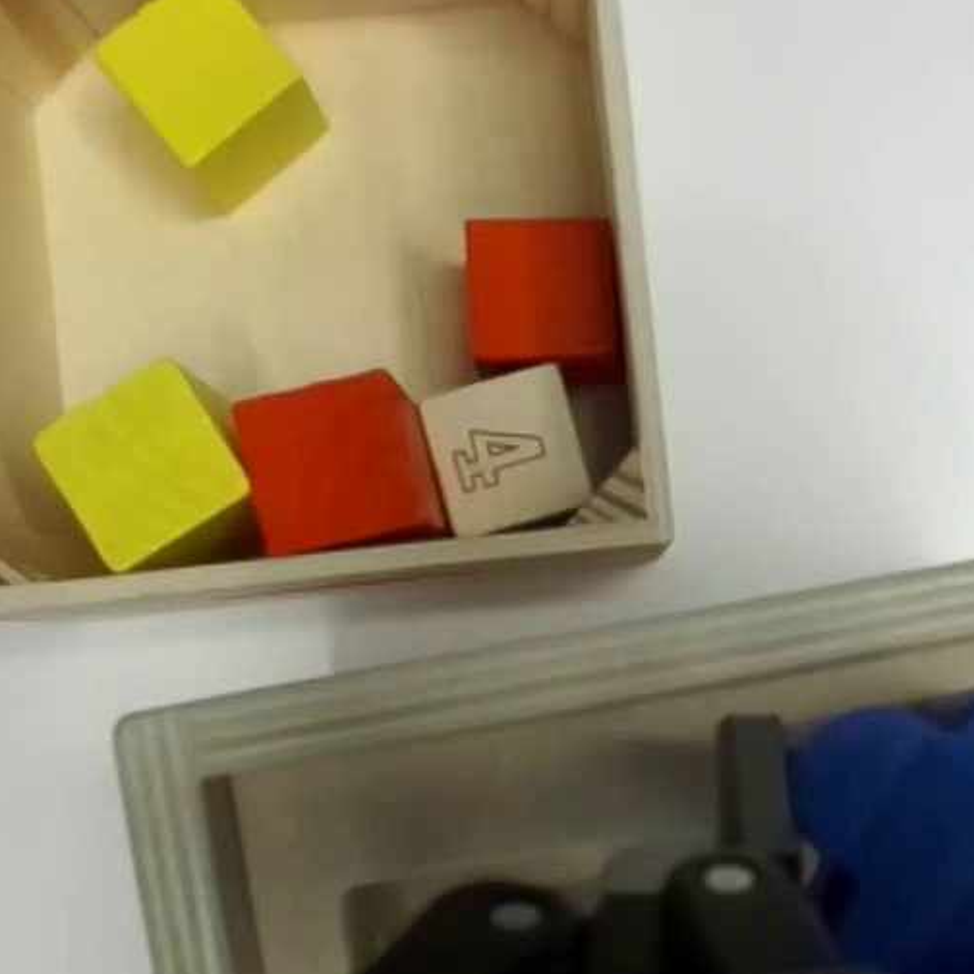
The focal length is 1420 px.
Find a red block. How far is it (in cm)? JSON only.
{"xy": [335, 457], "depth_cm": 25.5}
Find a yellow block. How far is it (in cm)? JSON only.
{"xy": [198, 64], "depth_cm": 28.2}
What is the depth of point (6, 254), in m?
0.288
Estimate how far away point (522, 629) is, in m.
0.315
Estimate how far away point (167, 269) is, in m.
0.311
